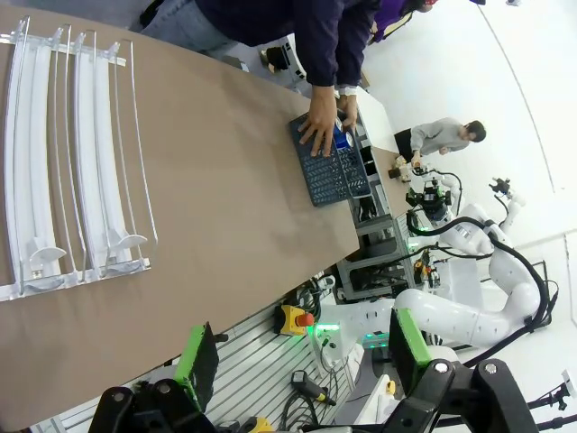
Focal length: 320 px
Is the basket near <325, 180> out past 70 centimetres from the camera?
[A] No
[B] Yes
[B]
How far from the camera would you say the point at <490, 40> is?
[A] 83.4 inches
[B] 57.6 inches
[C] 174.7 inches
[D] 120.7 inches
[D]
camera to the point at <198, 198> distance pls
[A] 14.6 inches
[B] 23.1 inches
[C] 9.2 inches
[B]
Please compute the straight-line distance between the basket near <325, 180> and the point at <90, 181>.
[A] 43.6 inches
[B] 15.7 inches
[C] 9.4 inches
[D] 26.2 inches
[D]
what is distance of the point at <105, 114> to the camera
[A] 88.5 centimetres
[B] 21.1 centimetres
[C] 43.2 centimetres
[C]
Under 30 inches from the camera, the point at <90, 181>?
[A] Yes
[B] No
[A]
